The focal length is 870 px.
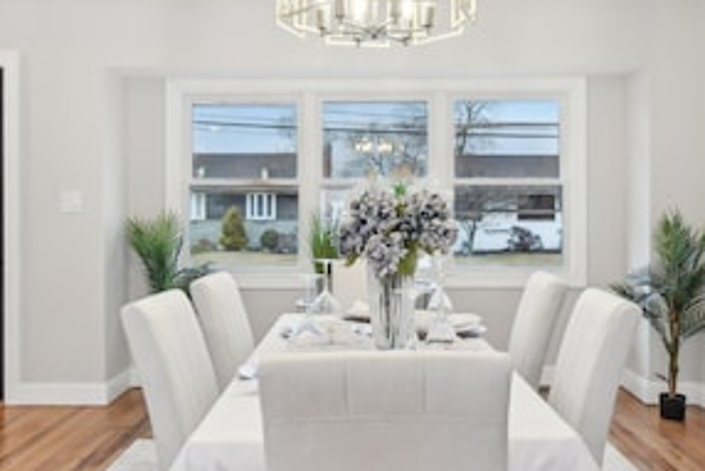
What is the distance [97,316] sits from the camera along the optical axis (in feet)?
17.5

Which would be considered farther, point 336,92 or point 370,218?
point 336,92

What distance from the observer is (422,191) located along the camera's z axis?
2.48m

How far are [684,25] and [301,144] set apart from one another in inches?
100

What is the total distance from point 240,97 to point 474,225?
1827mm

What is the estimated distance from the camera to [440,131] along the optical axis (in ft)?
19.2

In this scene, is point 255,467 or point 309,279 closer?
point 255,467

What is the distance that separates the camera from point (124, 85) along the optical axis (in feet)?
18.9

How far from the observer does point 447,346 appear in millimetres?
2808

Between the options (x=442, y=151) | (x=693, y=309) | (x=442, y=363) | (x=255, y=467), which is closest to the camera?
(x=442, y=363)

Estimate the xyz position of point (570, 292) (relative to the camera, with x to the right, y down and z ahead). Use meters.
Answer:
(1.45, 0.37, 5.73)

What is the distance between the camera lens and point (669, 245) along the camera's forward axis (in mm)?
4817

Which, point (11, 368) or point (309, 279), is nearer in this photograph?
point (309, 279)

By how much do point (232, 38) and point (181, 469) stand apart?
3.82 metres

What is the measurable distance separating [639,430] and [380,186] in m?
2.86

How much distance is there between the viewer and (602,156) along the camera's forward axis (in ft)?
18.7

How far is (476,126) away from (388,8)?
3.18m

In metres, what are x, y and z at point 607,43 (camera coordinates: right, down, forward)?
(1.55, -1.17, 5.20)

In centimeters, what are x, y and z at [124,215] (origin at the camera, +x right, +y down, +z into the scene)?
(-150, -14, 574)

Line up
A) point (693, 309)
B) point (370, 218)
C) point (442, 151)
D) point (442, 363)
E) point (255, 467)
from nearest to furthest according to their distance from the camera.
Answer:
1. point (442, 363)
2. point (255, 467)
3. point (370, 218)
4. point (693, 309)
5. point (442, 151)

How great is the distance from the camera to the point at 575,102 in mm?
5780

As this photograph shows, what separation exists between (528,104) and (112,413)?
10.9 ft

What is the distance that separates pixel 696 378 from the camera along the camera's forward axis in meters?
5.25
